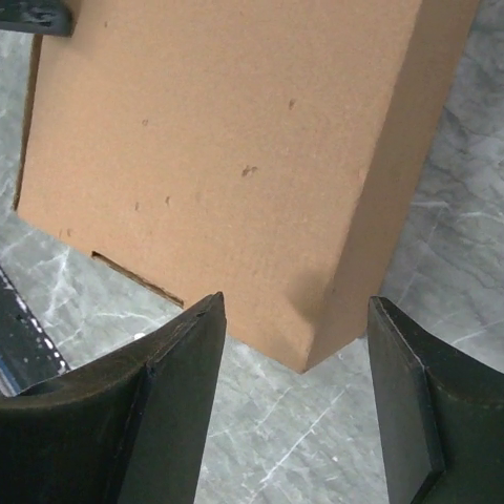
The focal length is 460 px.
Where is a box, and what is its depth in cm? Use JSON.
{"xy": [229, 130], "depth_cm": 17.5}
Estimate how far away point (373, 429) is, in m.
0.229
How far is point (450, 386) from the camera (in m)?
0.072
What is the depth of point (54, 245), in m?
0.325
